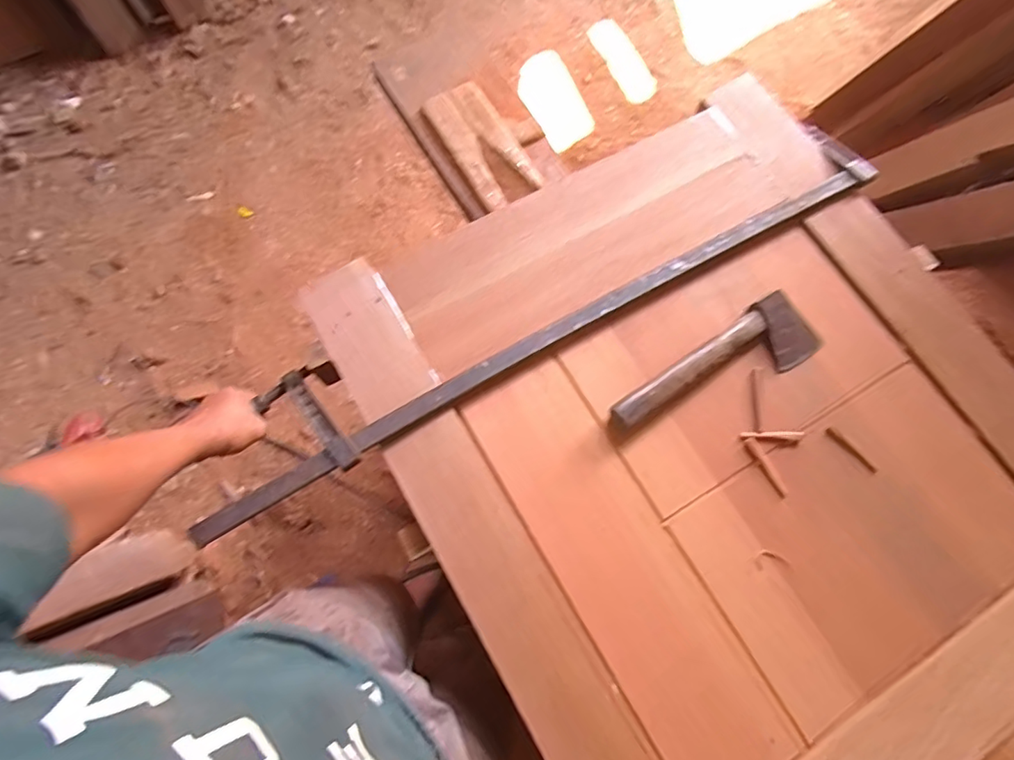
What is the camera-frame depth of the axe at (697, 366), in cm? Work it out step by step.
Edge pixels: (616, 434), (794, 306)
Actual span across the view ≈ 30.2 cm
Apparent span = √((794 - 616)² + (434 - 306)²) = 219 px
Focal length ≈ 550 px
Depth = focal length × actual span / apparent span = 550 × 30.2 / 219 = 75.8 cm
